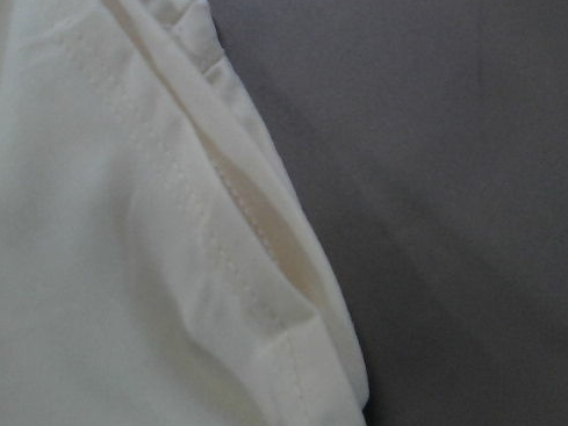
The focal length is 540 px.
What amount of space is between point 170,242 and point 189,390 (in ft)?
0.140

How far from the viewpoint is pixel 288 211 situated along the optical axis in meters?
0.158

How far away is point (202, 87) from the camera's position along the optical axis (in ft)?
0.529

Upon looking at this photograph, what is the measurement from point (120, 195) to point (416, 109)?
0.308ft

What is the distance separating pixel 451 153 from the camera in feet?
0.536

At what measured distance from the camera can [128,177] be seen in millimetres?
160

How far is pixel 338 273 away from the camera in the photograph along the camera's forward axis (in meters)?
0.164

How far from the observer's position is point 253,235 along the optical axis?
15.7 cm

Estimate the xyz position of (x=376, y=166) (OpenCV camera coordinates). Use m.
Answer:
(0.028, -0.014, 0.165)

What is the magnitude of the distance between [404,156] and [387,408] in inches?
2.92

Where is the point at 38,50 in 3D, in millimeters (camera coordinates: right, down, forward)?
(-78, -52, 166)

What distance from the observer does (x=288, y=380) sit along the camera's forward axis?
0.152 m

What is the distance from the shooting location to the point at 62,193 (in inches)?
6.36

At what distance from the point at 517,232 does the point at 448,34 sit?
6.3 centimetres

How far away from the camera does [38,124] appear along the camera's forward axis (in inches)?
6.46

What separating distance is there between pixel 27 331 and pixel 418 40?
0.149m

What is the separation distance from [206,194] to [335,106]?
0.161 feet

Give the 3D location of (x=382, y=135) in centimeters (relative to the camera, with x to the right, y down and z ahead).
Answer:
(3.0, -2.4, 16.6)
